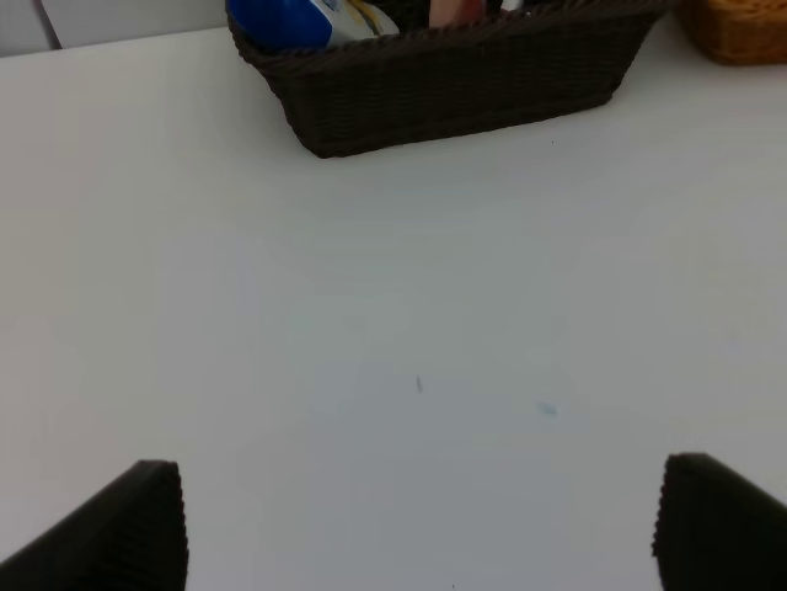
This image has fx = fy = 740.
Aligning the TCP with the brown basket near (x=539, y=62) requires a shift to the right.
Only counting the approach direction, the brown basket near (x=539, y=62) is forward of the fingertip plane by 0.415 m.
